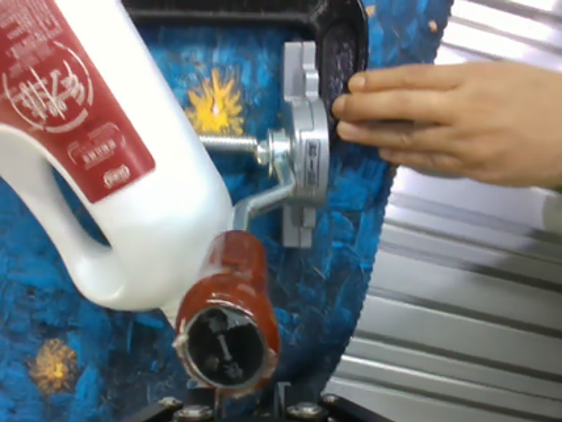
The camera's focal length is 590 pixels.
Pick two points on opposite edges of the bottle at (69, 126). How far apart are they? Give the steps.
Physical size ≈ 12.2 cm
Edges: (0, 175), (156, 66)
Size in the image = √((156 - 0)² + (175 - 66)²) = 190 px
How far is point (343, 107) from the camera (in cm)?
43.2
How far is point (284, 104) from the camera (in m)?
0.42
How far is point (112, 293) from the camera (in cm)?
38.9
